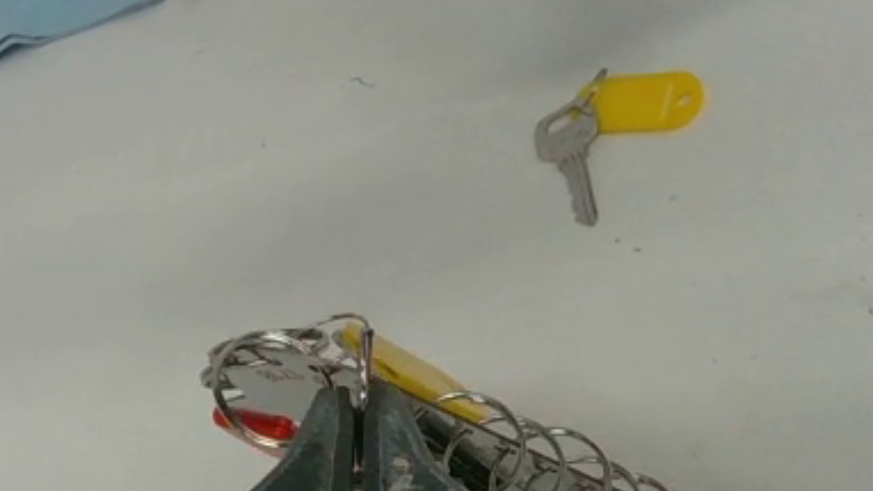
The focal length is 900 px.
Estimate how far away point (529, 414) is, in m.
0.28
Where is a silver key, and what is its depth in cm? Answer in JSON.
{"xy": [567, 133], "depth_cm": 32.4}
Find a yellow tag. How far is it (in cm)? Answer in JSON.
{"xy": [668, 99], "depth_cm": 30.7}
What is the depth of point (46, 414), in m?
0.43
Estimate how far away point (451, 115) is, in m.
0.36
